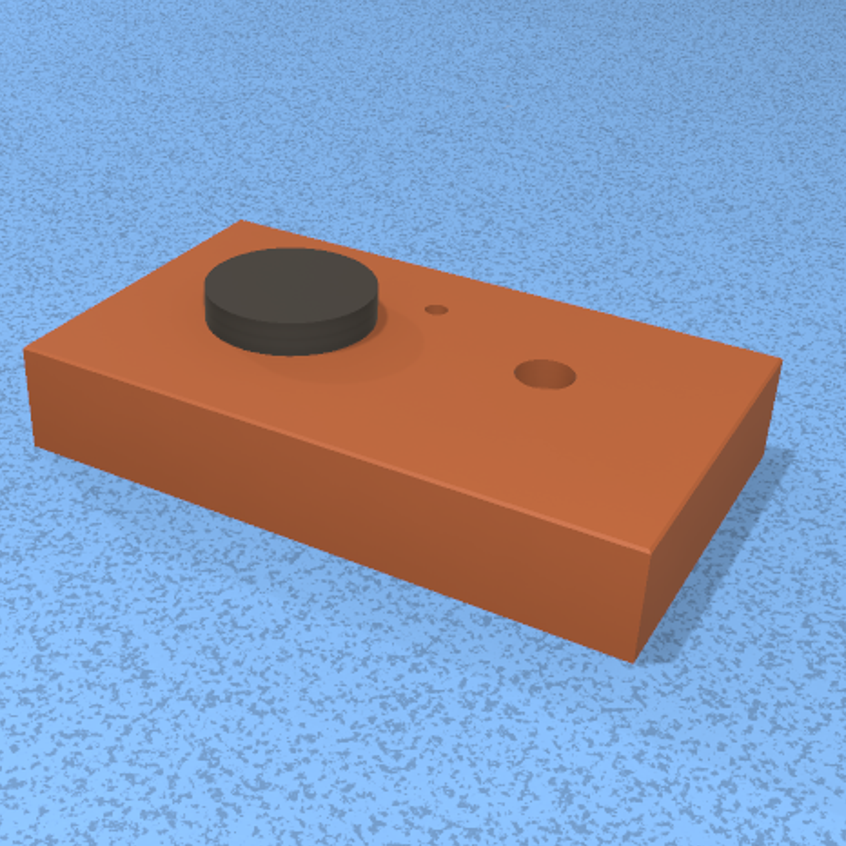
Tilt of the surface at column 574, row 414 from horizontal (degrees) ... 0
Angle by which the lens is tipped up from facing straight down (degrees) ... 59
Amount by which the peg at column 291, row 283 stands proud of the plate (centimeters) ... 0.7
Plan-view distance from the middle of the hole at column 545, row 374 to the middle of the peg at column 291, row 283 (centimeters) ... 5.0
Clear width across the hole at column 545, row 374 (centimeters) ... 1.1
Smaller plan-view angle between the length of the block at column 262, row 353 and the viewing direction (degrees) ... 64
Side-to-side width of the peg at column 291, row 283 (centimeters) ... 3.2
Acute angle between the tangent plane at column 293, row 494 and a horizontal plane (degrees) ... 90
